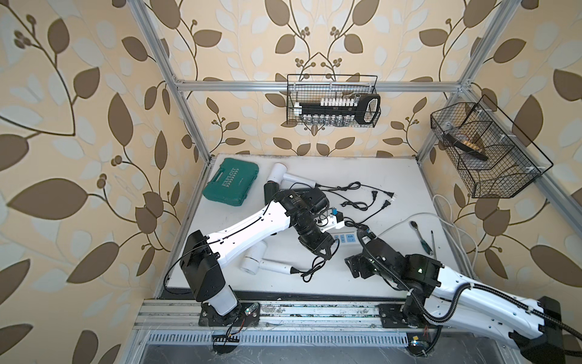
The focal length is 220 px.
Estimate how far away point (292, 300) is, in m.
0.80
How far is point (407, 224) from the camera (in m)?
0.97
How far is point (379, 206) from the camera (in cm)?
103.4
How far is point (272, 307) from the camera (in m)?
0.77
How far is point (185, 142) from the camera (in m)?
1.06
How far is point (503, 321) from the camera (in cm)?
45.3
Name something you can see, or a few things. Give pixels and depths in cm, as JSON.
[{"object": "black white socket set", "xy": [363, 108], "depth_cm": 84.8}, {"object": "green plastic tool case", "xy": [231, 184], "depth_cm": 105.4}, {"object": "black brush in basket", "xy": [472, 149], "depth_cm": 75.3}]
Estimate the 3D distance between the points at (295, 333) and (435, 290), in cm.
46.0
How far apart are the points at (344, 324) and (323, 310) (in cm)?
7.9
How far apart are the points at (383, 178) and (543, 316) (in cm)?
77.0
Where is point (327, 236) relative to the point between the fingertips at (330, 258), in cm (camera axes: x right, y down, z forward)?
-1.8, -8.6, -6.9
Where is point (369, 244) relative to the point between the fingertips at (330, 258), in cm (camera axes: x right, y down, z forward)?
9.2, -6.9, -8.7
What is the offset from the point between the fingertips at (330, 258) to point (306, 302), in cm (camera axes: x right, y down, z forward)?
-7.2, 18.5, 9.0
